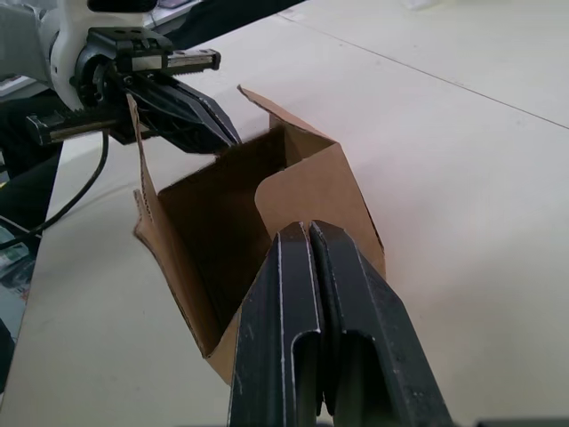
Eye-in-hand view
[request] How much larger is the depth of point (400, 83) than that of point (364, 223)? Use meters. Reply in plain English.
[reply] I'd say 0.202 m.
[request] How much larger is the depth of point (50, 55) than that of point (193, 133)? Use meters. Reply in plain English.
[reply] I'd say 0.043 m.
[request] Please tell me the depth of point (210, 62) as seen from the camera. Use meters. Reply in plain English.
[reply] The camera is 0.225 m from point (210, 62).
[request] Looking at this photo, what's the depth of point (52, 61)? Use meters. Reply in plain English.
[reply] The camera is 0.195 m from point (52, 61).
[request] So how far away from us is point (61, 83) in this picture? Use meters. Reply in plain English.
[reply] Somewhere near 0.196 m.
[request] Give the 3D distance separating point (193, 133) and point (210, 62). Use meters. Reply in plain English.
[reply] I get 0.075 m.
